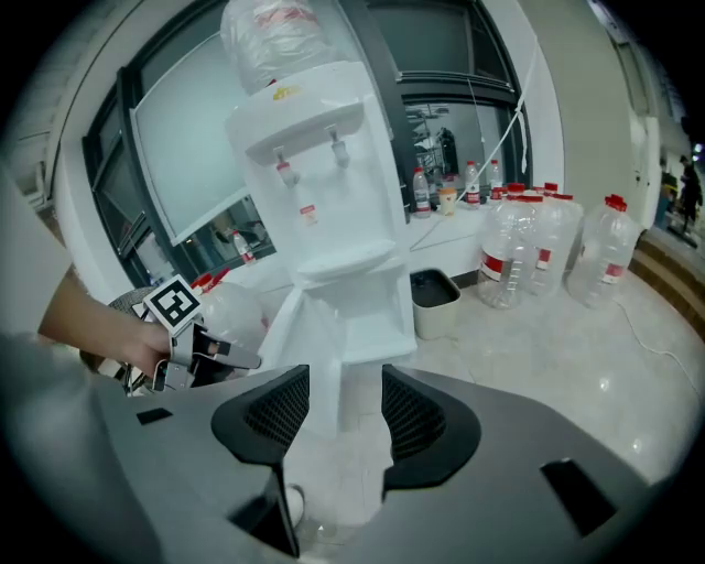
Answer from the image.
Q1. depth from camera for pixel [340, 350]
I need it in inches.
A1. 23.8 in

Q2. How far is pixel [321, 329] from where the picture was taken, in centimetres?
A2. 50.2 cm

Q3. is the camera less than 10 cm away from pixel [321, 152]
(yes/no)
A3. No

